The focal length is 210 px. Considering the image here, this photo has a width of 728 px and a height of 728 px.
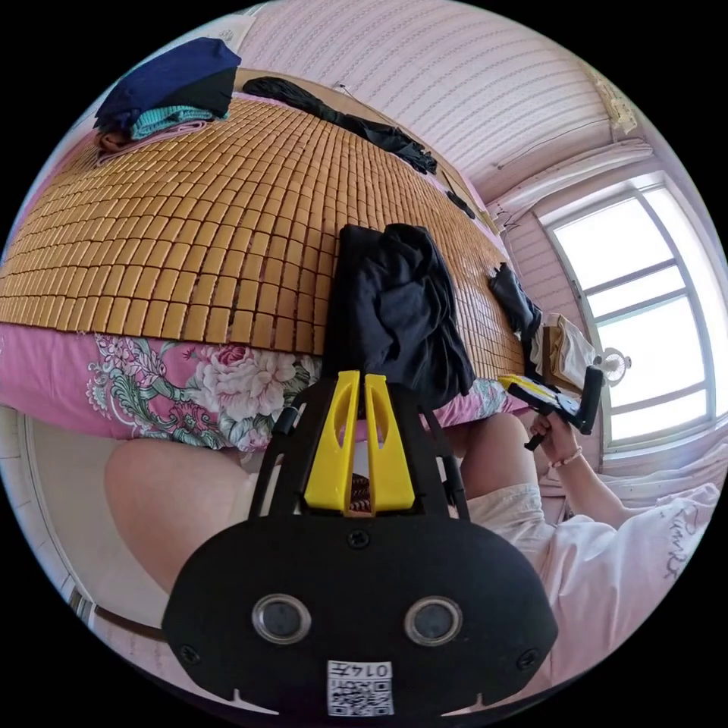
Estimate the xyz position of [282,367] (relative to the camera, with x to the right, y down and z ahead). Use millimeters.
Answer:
(-96, -4, 231)

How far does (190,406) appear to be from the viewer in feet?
0.568

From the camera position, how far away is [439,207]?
0.649m

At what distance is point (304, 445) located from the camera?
76mm

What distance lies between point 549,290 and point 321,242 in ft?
6.693

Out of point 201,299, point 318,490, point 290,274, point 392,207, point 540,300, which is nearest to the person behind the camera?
point 318,490

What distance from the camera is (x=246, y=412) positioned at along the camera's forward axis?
0.206 meters

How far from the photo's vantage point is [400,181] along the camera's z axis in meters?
0.520

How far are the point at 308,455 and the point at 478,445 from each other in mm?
555

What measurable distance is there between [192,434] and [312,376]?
0.508ft

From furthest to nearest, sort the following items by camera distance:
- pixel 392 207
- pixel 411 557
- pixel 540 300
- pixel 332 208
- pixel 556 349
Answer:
pixel 540 300 > pixel 556 349 > pixel 392 207 > pixel 332 208 > pixel 411 557

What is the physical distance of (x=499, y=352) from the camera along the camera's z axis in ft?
2.000

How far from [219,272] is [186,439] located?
0.193 metres

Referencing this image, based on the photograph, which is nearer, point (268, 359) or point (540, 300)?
point (268, 359)

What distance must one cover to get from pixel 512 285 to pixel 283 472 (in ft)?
3.119

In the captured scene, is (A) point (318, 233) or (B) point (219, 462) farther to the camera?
(A) point (318, 233)

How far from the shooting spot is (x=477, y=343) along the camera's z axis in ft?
1.706

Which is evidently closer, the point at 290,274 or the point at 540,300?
the point at 290,274

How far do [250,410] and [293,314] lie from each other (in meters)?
0.124

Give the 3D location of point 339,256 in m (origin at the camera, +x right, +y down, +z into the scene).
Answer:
(-0.043, -0.178, 0.302)

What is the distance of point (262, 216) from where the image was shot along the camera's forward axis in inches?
9.39

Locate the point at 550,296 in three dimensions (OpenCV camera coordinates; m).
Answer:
(1.587, -0.642, 1.366)

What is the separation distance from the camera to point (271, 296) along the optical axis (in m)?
0.232
